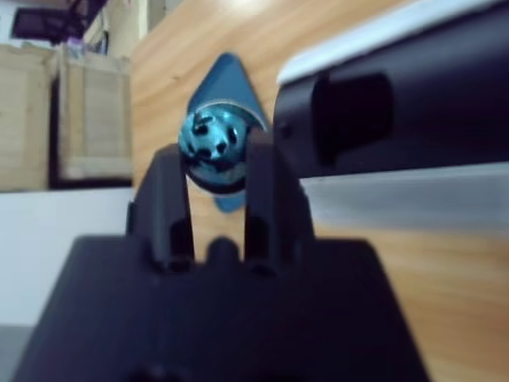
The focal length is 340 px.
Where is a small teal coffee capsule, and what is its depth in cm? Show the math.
Position in the image: (211, 138)
Edge pixels: (202, 187), (231, 102)
Size in the image = √((231 − 202)² + (187 − 102)²) = 90 px
Actual size ≈ 2.9 cm
Depth = focal length × actual size / size in the image = 340 × 2.9 / 90 = 11.0 cm
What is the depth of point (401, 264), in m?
0.33
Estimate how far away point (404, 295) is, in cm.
32.9
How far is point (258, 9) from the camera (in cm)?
51.0
